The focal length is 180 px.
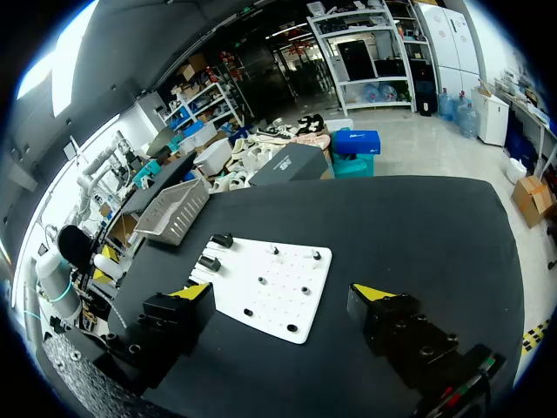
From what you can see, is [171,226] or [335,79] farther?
[335,79]

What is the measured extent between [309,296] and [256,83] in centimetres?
438.0

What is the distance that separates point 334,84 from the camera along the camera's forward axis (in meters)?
2.417

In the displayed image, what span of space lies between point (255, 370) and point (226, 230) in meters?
0.329

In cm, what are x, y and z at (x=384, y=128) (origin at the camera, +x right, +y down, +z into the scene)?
(130.1, -115.5, 187.9)

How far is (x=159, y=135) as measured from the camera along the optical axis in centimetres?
316.2

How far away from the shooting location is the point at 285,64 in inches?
119.67

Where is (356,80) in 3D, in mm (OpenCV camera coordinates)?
(1096, -2049, 1985)

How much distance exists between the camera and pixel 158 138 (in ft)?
10.343

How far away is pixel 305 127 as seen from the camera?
118.8 cm

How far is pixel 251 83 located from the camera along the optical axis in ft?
10.254

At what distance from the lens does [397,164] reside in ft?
4.588

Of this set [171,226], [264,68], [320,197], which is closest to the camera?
[320,197]

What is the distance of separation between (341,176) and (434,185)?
90.6 cm

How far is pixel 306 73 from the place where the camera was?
308.0 centimetres

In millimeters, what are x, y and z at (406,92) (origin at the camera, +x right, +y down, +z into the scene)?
(1879, -1918, 1813)

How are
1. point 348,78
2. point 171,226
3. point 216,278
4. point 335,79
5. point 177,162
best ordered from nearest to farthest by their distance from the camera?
1. point 216,278
2. point 171,226
3. point 177,162
4. point 348,78
5. point 335,79

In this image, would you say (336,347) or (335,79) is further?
(335,79)

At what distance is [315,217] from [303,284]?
0.142 metres

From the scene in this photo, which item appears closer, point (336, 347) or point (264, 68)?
point (336, 347)

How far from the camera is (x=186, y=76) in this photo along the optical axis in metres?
2.499

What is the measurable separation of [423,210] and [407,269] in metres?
0.123

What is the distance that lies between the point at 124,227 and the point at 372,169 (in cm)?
364.9
